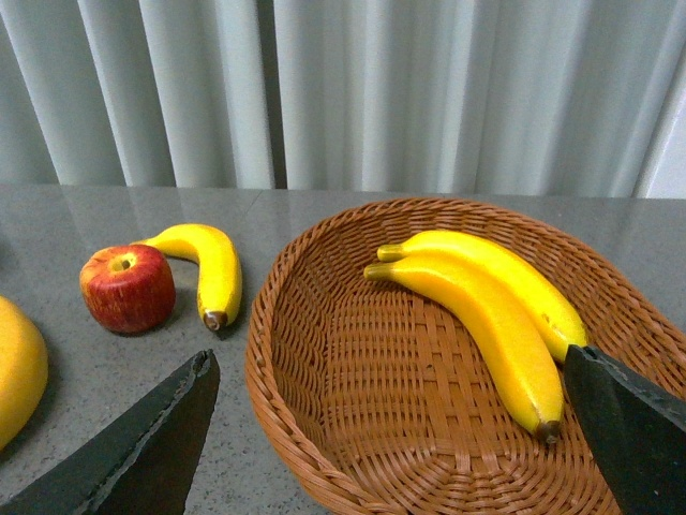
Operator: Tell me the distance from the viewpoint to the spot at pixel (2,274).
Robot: Around 0.444 m.
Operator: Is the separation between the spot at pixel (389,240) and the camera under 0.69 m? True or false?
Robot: True.
